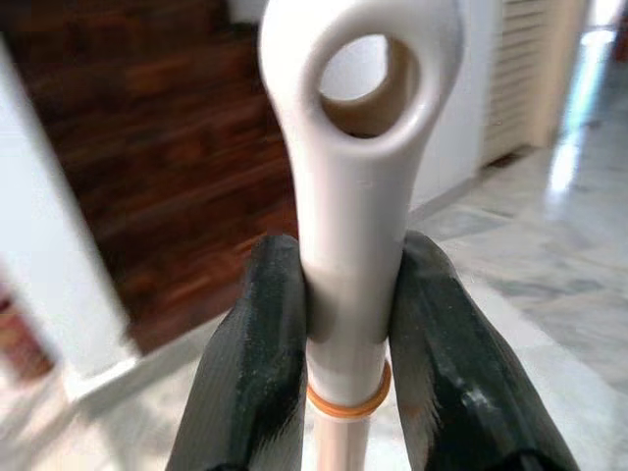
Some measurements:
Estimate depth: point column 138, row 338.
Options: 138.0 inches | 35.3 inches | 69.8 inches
35.3 inches
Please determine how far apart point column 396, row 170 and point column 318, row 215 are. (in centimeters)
1.6 centimeters
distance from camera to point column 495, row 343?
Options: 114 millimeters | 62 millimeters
62 millimeters
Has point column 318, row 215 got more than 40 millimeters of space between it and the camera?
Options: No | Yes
Yes
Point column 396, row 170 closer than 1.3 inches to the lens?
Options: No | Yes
No
